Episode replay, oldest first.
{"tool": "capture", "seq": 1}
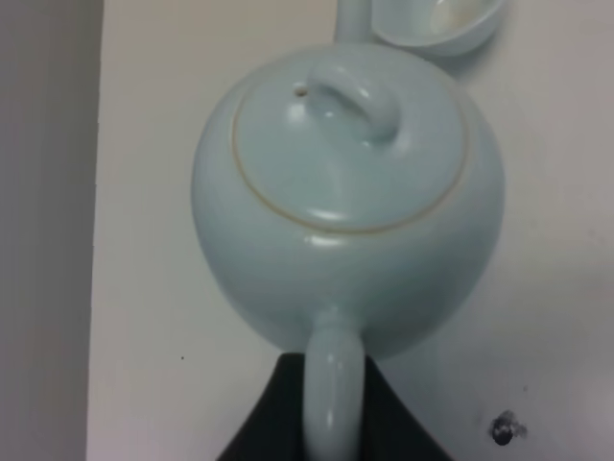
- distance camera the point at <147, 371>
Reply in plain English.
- Relative to the camera, the point at <147, 371> sits at a depth of 278 millimeters.
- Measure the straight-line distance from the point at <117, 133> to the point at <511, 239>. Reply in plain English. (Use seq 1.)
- The real-world distance between the point at <117, 133> and the point at <511, 239> is approximately 206 millimeters.
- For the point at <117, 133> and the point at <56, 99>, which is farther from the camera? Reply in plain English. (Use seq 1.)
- As for the point at <117, 133> and the point at <56, 99>, the farther away is the point at <56, 99>.
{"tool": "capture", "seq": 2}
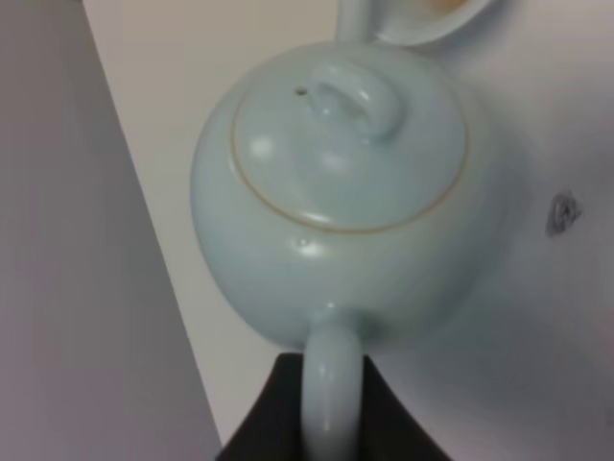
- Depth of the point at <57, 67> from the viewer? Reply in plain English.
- The camera is separated from the point at <57, 67> by 391 millimeters.
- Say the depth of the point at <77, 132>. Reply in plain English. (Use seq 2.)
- The point at <77, 132> is at a depth of 392 millimeters.
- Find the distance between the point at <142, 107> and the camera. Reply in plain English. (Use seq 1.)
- The camera sees the point at <142, 107> at a depth of 306 millimeters.
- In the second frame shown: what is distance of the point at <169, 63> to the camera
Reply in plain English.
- The depth at the point at <169, 63> is 285 millimeters.
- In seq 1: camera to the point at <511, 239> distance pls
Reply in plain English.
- The distance from the camera to the point at <511, 239> is 212 millimeters.
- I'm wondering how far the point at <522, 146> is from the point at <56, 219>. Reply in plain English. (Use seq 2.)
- The segment joining the point at <56, 219> and the point at <522, 146> has a length of 302 millimeters.
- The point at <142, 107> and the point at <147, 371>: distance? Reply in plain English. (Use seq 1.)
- distance from the point at <142, 107> to the point at <147, 371> is roughly 134 millimeters
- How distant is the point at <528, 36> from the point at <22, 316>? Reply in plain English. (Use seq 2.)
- A straight line from the point at <22, 316> to the point at <528, 36> would be 325 millimeters long.
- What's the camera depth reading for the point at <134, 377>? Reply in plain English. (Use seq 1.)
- Relative to the camera, the point at <134, 377> sits at a depth of 280 millimeters.
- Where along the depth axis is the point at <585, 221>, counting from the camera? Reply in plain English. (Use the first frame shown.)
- The estimated depth of the point at <585, 221> from the camera is 202 millimeters.
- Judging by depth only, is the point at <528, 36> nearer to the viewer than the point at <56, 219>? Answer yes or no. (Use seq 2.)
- Yes
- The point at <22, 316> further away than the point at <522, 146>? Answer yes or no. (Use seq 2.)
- Yes
